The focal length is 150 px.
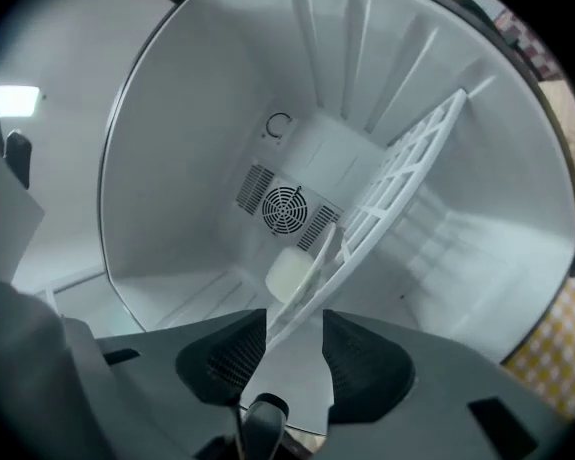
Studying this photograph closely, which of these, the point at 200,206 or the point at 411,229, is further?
the point at 200,206

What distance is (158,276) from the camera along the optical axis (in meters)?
0.20

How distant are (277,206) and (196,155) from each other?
0.15 metres

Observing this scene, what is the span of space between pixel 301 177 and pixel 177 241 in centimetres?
25.2

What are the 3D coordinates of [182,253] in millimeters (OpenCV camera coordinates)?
(-209, 45, 267)

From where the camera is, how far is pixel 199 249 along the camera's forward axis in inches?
12.09

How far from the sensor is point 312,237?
10.27 inches

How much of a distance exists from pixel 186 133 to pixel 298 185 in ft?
0.59

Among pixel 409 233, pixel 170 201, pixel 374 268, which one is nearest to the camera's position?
pixel 170 201

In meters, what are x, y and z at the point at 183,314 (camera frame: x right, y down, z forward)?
(-0.155, 0.124, 0.181)

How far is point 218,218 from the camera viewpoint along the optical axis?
310 millimetres

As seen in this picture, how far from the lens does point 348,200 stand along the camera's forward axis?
0.768ft

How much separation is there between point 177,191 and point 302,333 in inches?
13.19

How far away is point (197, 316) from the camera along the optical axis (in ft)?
0.63

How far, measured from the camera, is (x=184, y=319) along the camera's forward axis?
0.18 meters

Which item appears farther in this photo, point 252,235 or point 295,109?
point 252,235

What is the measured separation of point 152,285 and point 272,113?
1.145 feet

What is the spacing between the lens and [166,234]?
0.712 feet

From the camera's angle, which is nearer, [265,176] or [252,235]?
[265,176]

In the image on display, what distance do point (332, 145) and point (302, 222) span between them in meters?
0.14

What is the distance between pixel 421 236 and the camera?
0.21 metres

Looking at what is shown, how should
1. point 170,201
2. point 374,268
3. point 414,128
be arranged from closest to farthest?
point 414,128 → point 170,201 → point 374,268

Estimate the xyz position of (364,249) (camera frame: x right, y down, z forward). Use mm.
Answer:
(44, 11, 81)
